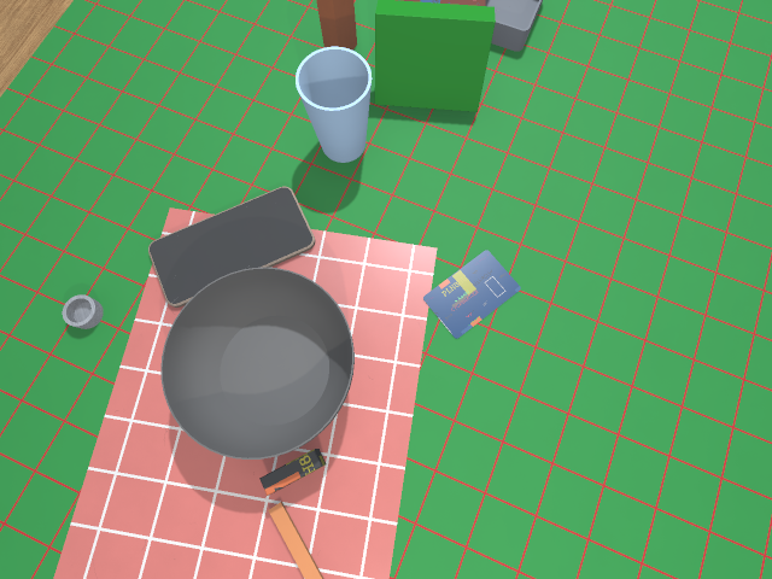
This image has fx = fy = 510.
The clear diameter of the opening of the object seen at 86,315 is 2.4 cm.
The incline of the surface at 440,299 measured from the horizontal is 0 deg.
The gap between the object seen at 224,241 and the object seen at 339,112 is 5.5 cm.
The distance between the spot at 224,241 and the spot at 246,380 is 14.5 cm.
